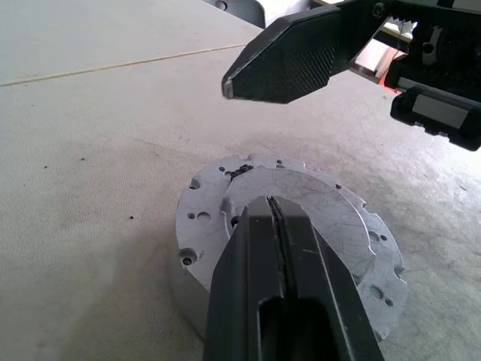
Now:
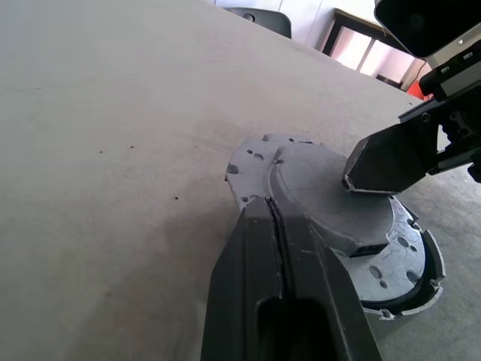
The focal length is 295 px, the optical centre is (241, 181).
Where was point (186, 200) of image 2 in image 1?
[142, 219]
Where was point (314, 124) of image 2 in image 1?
[286, 123]
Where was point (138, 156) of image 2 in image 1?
[89, 169]
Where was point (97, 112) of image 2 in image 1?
[43, 119]
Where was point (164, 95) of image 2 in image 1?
[124, 96]
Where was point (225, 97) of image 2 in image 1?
[192, 96]
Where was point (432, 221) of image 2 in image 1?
[404, 226]
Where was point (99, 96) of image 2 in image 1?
[47, 100]
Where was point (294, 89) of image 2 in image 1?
hidden
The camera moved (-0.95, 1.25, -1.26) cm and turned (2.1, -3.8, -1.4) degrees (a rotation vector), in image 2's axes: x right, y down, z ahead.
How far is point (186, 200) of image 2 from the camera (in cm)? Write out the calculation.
Same point in image 1: (142, 219)
Lens distortion: small
Without the rotation = (142, 219) rotated by (-2.1, 3.8, 1.4) degrees = (162, 227)
Shift in y = 227 − 200 = 27 px
Pixels from centre = 227 − 181 = 46 px
Depth = (focal length × move down − pixels from centre × move ahead) / shift = (295 × 1.25 − 46 × (-1.26)) / 27 = (368.75 − (-57.96)) / 27 = 426.71 / 27 = 15.8 cm
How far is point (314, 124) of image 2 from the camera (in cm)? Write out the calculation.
Same point in image 1: (286, 123)
Lens distortion: small
Without the rotation = (286, 123) rotated by (-2.1, 3.8, 1.4) degrees = (307, 135)
Shift in y = 135 − 124 = 11 px
Pixels from centre = 135 − 181 = -46 px
Depth = (focal length × move down − pixels from centre × move ahead) / shift = (295 × 1.25 − (-46) × (-1.26)) / 11 = (368.75 − 57.96) / 11 = 310.79 / 11 = 28.3 cm
